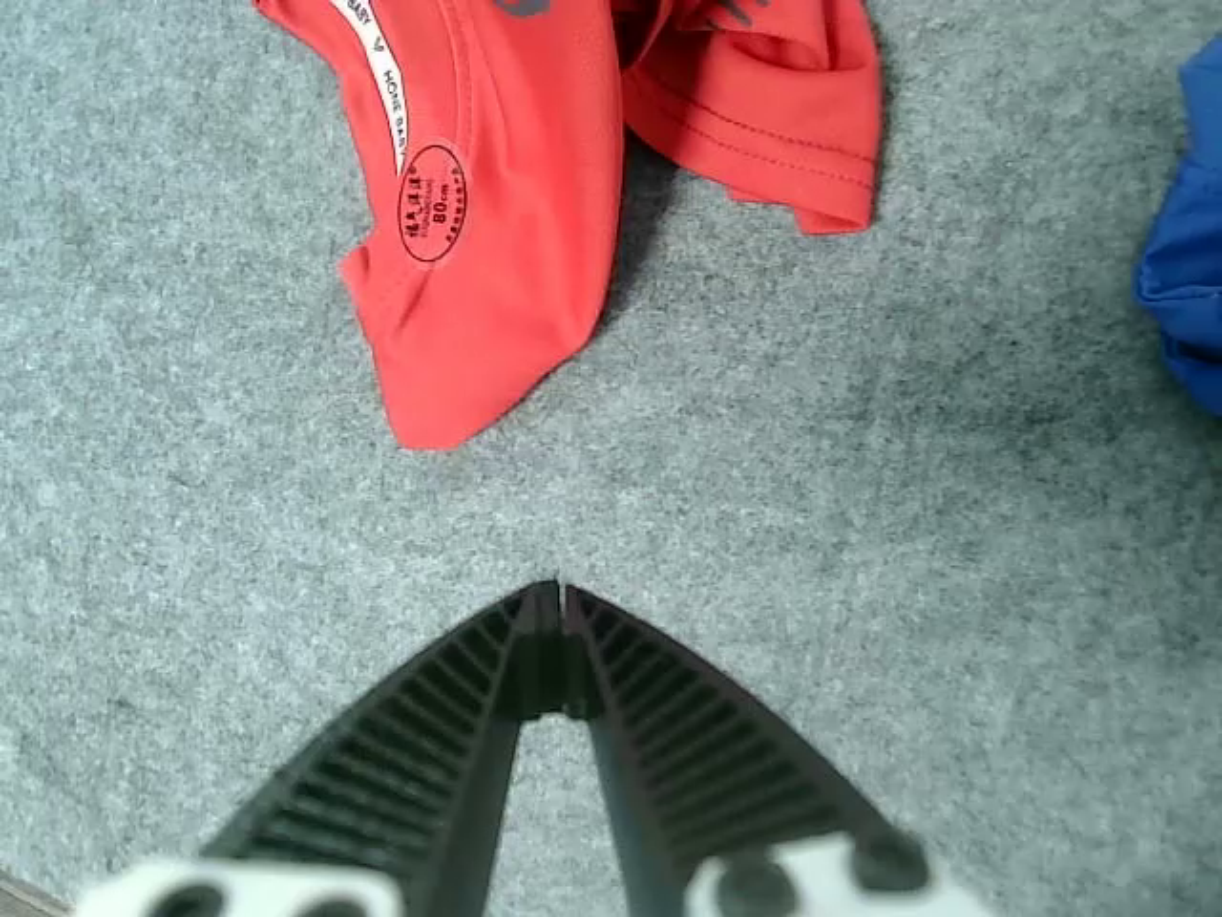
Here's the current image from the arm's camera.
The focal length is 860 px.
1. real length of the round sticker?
about 3.3 centimeters
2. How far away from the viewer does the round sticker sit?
about 25.1 centimeters
